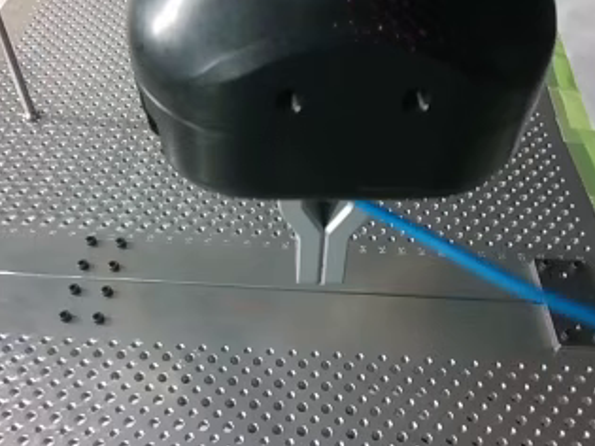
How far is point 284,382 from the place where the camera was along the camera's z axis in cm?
48.9

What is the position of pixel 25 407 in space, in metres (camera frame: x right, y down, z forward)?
(-0.223, 0.151, 0.461)

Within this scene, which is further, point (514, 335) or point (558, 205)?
point (558, 205)

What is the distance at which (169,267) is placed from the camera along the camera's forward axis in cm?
56.2

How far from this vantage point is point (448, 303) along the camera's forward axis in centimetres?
55.1

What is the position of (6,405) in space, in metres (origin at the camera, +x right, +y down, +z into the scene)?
(-0.239, 0.150, 0.461)

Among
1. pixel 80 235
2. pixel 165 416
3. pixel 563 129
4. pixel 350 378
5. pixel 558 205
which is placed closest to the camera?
pixel 165 416

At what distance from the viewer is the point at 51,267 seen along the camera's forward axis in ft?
1.820

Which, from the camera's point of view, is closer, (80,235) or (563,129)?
(80,235)

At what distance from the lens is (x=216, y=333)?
0.516 metres

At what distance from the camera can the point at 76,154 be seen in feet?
2.180

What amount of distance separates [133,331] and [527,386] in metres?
0.349

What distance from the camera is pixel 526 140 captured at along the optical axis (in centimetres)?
71.5

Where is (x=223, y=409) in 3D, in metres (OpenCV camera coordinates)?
(-0.061, 0.154, 0.469)

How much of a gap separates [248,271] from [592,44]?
654 millimetres

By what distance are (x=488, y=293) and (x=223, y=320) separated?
255 millimetres

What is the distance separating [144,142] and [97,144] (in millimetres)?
55

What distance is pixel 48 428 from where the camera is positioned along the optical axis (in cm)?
45.0

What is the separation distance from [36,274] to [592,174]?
2.019 feet

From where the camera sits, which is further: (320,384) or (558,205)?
(558,205)

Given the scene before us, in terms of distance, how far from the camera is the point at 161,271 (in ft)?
1.835

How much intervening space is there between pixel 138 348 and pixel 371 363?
206mm

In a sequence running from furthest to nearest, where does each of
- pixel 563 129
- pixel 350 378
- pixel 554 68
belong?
1. pixel 554 68
2. pixel 563 129
3. pixel 350 378
